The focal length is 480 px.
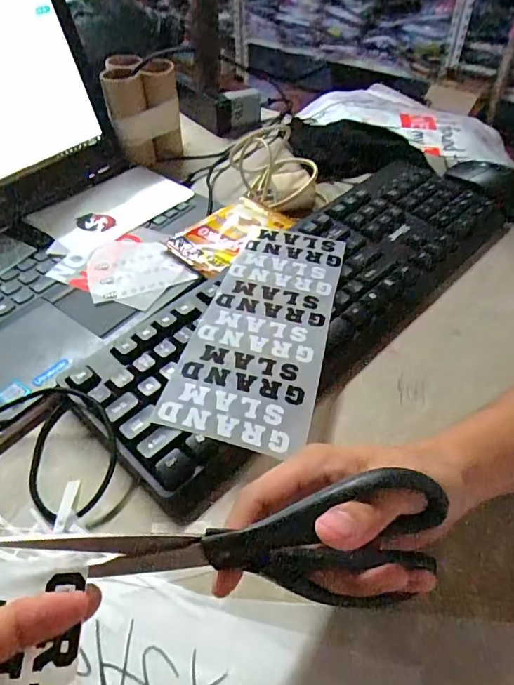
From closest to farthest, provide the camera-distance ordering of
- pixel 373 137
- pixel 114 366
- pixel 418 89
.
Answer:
pixel 114 366 → pixel 373 137 → pixel 418 89

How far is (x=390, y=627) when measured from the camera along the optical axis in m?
0.254

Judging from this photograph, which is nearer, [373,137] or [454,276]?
[454,276]

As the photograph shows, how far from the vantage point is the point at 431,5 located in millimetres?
2104

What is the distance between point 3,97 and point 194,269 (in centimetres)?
31.0

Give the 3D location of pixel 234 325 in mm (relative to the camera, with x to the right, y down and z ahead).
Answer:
(-17, -13, 375)

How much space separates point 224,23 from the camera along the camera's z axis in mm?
2304

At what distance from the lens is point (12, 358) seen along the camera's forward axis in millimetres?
372

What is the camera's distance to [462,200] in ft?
1.623

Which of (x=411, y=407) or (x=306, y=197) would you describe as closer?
(x=411, y=407)

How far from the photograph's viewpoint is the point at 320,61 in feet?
8.414

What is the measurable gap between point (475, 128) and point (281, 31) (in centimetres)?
186.1

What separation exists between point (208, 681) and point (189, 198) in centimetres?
44.0

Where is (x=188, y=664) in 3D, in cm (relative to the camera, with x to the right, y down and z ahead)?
(-3.5, 16.3, 24.4)

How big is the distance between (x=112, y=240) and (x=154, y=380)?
0.639 feet

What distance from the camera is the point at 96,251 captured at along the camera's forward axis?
454mm

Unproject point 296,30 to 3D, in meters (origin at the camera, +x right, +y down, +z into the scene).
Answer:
(0.196, -1.545, 2.381)

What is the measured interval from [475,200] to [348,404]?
287mm

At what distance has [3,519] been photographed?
0.970ft

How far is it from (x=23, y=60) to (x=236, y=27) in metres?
2.029

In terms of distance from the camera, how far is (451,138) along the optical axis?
82.5 centimetres

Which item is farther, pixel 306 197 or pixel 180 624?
pixel 306 197

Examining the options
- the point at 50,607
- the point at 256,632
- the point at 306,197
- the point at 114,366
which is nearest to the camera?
the point at 50,607
